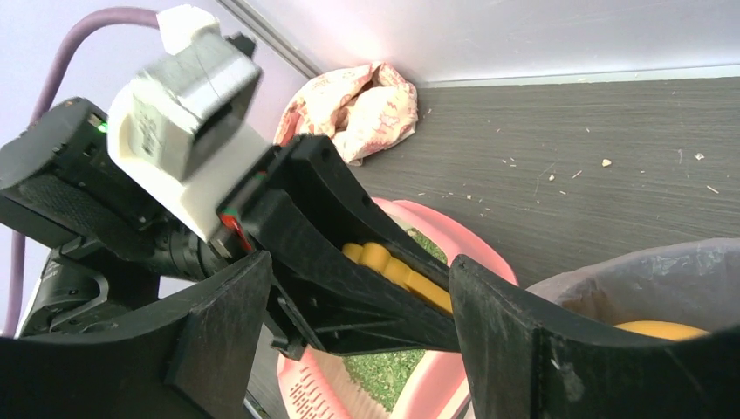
From where the picture was taken, the point at (x=376, y=161) is about 77.4 centimetres away.
Along the camera's viewing axis, the point at (x=558, y=178) is 52.1 centimetres out.
The Euclidean distance from the point at (x=402, y=180) to the point at (x=150, y=100) measures 61.1 centimetres.
Between the point at (x=357, y=223) and the point at (x=402, y=180), the one more in the foreground is the point at (x=357, y=223).
